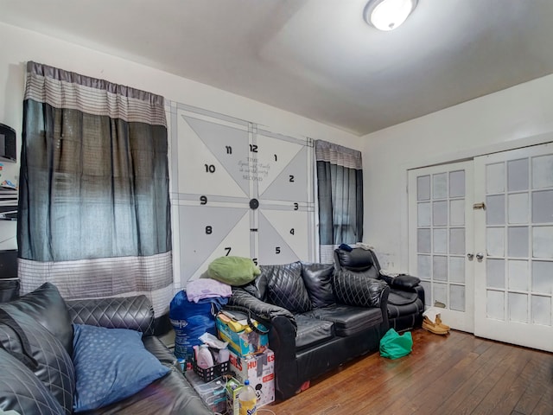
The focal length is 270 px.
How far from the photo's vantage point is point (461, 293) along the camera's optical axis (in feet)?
10.6

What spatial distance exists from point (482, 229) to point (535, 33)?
1.90 metres

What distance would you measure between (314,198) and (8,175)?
2.94 metres

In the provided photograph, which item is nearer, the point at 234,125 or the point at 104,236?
the point at 104,236

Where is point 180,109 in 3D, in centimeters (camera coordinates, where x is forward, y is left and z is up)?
(253, 91, 93)

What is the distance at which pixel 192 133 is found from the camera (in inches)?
102

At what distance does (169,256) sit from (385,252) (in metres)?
3.01

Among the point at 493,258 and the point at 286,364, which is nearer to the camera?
the point at 286,364

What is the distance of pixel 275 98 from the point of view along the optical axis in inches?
119

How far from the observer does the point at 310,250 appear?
3529 mm

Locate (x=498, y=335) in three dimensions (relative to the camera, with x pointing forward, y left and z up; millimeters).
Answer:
(2867, -2386, -1367)

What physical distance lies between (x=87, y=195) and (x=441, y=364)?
3272 mm

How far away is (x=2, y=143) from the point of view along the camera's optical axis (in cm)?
168

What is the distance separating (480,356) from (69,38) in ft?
14.5

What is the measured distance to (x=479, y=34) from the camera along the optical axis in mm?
2010

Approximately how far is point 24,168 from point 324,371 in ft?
8.67

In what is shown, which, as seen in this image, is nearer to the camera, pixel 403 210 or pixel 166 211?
pixel 166 211

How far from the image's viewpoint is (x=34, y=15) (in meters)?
1.77

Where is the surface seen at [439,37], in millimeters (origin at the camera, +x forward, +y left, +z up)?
(2025, -1234, 1286)

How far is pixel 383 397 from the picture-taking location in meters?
1.96

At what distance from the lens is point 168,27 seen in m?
1.92

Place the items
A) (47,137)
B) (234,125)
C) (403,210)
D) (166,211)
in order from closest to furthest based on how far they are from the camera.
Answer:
(47,137) → (166,211) → (234,125) → (403,210)

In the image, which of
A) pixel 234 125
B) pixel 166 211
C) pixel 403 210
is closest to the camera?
pixel 166 211
